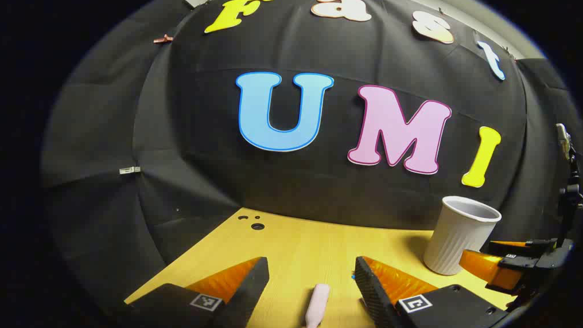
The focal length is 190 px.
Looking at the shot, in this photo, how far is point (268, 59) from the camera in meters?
0.531

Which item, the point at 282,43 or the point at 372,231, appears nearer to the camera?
the point at 282,43

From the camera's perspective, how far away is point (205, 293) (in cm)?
7.7

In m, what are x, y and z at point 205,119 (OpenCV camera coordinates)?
(-0.340, -0.202, 0.652)

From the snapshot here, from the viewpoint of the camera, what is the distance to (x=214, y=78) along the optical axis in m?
0.593

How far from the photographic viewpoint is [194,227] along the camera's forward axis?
2.213 ft

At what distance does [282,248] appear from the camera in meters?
0.537

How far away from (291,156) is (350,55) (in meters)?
0.443

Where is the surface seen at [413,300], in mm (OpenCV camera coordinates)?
(63, 82, 53)

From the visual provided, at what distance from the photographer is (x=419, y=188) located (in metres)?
0.562

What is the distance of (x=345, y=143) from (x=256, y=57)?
464mm

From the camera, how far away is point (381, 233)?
2.111 ft

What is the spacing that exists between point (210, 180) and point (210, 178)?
13 mm

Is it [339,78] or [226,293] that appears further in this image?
[339,78]

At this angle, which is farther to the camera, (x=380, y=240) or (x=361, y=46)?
(x=380, y=240)

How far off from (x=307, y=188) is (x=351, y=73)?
0.478m

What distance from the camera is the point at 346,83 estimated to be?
50.9 centimetres

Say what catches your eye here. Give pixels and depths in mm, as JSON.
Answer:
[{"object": "desktop", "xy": [310, 243], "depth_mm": 574}]
